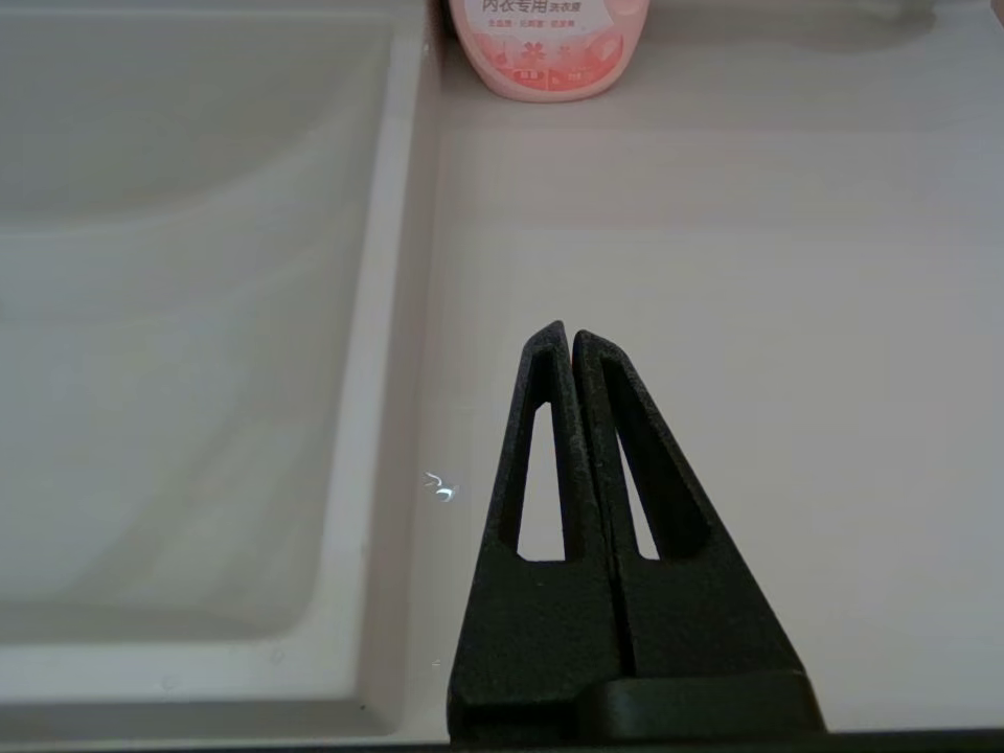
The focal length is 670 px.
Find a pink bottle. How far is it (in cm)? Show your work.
Position in the image: (549, 48)
Edges: (465, 51), (633, 51)
Span in pixels = 633 − 465 = 168 px
Real span ≈ 9.3 cm
Depth = focal length × real span ÷ span in pixels = 670 × 9.3 ÷ 168 = 37.1 cm
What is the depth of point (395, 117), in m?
0.312
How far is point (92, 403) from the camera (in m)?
0.349
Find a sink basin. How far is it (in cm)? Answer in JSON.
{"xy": [150, 160], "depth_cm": 39.2}
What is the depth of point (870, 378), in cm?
30.4
